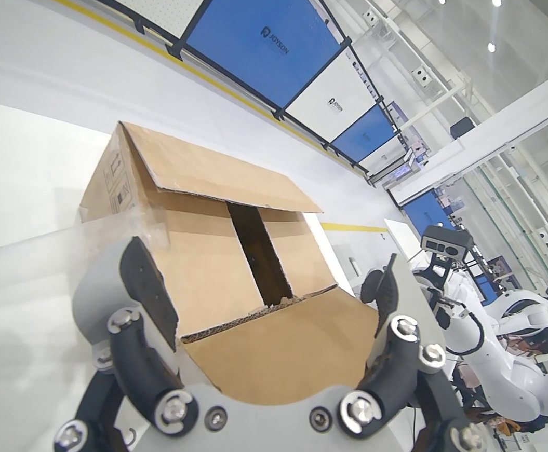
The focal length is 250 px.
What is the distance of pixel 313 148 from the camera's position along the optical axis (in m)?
3.802

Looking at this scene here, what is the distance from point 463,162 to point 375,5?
379.9 cm

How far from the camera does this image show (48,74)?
3.759 feet

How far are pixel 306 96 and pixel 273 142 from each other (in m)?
0.905

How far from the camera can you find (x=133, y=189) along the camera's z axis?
0.777ft

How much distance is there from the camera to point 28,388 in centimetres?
21.0

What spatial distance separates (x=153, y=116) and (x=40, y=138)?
1.394 metres

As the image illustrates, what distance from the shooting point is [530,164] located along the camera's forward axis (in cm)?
508.9

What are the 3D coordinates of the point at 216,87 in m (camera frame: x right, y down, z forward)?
(-0.545, -1.303, 2.386)

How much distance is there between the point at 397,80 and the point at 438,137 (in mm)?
1621

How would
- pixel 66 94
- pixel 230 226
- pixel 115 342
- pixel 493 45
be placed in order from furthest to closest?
1. pixel 493 45
2. pixel 66 94
3. pixel 230 226
4. pixel 115 342

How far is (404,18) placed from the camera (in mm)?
5505

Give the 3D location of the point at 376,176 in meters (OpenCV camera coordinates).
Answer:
(2.264, -1.096, 5.579)

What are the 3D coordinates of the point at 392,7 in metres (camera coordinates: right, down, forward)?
(2.572, -4.769, 5.410)

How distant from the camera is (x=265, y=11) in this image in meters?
2.123

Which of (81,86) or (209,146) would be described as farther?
(209,146)

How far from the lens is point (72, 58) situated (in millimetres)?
1305

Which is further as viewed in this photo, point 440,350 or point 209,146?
point 209,146

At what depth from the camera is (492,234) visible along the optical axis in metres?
5.559

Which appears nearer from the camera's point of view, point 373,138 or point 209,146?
point 209,146

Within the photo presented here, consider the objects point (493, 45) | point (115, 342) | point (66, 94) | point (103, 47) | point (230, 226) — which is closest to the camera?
point (115, 342)

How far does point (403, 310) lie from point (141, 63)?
2.240 m

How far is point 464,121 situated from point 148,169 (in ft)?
23.620
